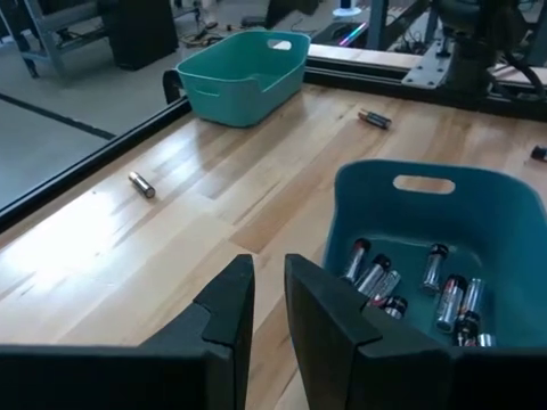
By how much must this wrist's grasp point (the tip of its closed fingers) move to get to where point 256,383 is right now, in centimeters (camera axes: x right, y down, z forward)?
(-1.2, 10.6, 15.0)

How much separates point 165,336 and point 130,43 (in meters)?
3.626

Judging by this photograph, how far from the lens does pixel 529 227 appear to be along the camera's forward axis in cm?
27.7

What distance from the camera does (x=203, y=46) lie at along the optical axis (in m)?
3.641

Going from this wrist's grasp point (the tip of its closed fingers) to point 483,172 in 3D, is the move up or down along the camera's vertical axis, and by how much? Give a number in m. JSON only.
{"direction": "up", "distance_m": 0.045}

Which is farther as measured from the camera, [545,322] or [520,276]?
[520,276]

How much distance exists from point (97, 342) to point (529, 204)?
13.56 inches

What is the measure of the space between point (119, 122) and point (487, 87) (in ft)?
7.987

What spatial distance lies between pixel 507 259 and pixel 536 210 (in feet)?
0.156

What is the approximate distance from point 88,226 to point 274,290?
226 mm

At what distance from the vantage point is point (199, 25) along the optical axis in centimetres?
408.5

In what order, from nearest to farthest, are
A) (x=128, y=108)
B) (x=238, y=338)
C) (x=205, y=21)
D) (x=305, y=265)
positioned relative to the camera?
(x=238, y=338) < (x=305, y=265) < (x=128, y=108) < (x=205, y=21)

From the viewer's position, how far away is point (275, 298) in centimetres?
31.4

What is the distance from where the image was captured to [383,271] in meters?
0.316

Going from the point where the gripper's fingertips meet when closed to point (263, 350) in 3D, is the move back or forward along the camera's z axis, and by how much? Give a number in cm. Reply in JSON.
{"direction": "forward", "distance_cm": 16.8}

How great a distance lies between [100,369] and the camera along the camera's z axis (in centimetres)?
3.3

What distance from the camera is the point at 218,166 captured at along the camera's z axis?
0.473 meters

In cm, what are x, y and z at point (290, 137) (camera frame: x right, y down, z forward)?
(2.2, -9.4, 51.7)

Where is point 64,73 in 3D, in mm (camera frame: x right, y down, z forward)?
(-1877, -1184, 3145)

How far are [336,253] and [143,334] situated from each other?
0.175 metres

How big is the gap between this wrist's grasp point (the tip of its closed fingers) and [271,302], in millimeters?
210

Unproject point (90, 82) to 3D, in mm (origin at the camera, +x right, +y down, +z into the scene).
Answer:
(-1617, -1084, 3122)

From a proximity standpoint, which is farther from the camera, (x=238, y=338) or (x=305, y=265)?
(x=305, y=265)

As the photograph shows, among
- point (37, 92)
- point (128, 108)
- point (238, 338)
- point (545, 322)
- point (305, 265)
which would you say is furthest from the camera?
point (37, 92)

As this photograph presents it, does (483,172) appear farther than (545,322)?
Yes

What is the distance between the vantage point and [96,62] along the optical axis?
349.6 centimetres

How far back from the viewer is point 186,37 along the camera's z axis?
3.821 metres
